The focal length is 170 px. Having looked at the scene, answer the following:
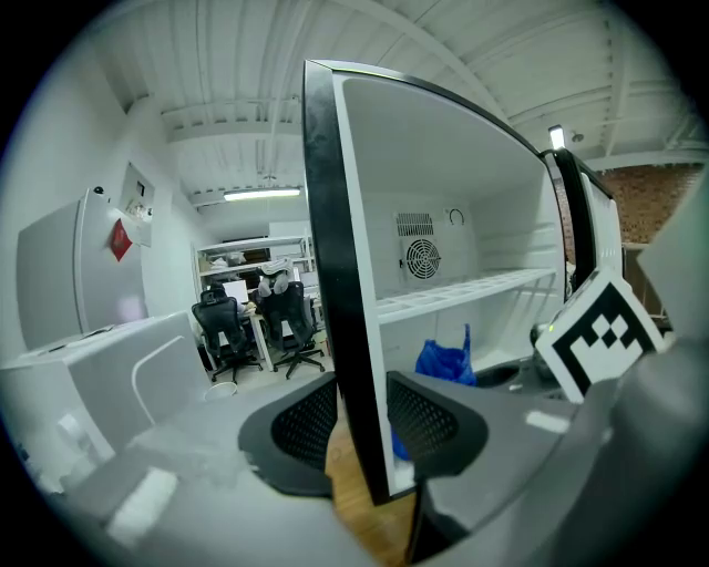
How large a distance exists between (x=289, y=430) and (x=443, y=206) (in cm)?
44.0

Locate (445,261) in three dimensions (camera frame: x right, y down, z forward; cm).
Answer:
(19.1, -5.8, 34.6)

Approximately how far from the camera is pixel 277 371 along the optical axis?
188.7 centimetres

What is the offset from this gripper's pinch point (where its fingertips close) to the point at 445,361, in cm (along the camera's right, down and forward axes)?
(8.3, 2.5, 4.9)

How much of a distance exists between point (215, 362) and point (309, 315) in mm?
1659

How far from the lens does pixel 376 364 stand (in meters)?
0.09

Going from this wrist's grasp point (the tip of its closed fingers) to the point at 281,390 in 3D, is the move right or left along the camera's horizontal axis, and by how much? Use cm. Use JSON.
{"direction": "left", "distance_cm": 4.7}

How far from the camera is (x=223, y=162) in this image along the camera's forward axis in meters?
1.69

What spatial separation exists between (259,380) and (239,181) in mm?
3179

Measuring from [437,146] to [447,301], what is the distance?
20.2 centimetres

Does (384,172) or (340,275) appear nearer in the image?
(340,275)

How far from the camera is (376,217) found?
30.3 centimetres

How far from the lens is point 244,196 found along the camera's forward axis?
211.4cm

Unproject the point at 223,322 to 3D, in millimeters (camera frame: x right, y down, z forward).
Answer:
(-1533, 394, 1552)

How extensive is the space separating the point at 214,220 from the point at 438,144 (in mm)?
4302

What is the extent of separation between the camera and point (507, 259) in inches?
11.49

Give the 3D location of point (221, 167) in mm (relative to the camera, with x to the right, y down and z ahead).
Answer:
(-2122, -1838, 1785)

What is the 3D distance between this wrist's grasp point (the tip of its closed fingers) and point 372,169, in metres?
0.25

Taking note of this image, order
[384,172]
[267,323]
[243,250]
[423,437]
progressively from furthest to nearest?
[243,250]
[267,323]
[384,172]
[423,437]

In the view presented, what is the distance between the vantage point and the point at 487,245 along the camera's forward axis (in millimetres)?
335

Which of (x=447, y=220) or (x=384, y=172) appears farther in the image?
(x=447, y=220)

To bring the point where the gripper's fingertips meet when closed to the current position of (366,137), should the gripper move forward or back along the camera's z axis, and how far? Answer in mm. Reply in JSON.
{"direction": "forward", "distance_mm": 37}

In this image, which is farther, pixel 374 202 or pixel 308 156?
pixel 374 202

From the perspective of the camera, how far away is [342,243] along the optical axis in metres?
0.08

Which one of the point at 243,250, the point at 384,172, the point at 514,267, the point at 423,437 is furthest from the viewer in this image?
the point at 243,250

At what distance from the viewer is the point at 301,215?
348.5 cm

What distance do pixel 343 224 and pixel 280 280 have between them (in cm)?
152.9
